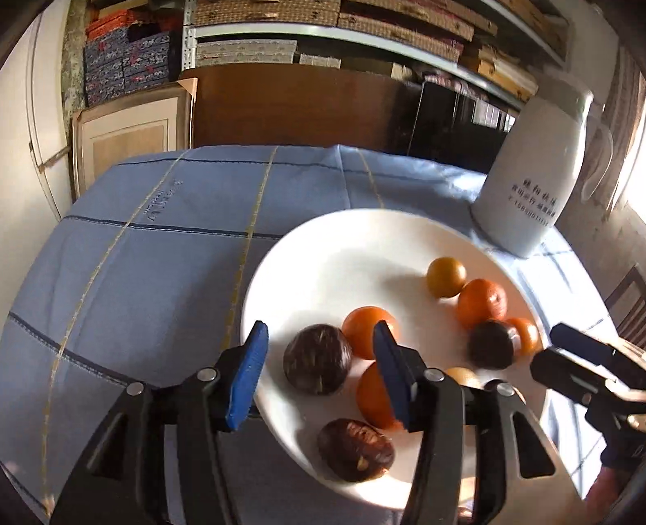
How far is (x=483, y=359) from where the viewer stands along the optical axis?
0.505 ft

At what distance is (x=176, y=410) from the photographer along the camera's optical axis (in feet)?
0.204

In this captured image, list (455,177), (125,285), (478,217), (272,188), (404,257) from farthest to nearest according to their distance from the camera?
(455,177), (478,217), (272,188), (404,257), (125,285)

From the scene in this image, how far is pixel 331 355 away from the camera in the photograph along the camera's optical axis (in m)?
0.136

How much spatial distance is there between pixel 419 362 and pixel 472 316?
0.123 metres

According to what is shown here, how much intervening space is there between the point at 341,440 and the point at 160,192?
343mm

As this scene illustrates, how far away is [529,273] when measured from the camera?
283mm

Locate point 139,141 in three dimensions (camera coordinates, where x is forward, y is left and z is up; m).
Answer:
(0.716, 0.726, 0.483)

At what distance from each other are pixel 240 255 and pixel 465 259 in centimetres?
22.9

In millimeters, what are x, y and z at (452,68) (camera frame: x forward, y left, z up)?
(747, -572, 854)

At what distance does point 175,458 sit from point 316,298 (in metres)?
0.157

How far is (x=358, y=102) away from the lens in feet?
2.760

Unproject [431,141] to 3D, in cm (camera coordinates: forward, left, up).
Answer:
(89.6, -45.3, 50.5)

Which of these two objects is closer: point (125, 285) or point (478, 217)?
point (125, 285)

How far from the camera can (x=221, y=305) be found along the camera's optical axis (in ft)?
0.608

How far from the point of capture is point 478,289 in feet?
0.581

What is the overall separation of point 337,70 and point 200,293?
95.3 cm

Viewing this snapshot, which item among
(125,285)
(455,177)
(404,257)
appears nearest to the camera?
(125,285)

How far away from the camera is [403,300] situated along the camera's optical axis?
0.683ft

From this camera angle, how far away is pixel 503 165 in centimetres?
27.6

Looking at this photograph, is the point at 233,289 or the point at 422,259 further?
the point at 422,259

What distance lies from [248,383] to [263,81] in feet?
3.279
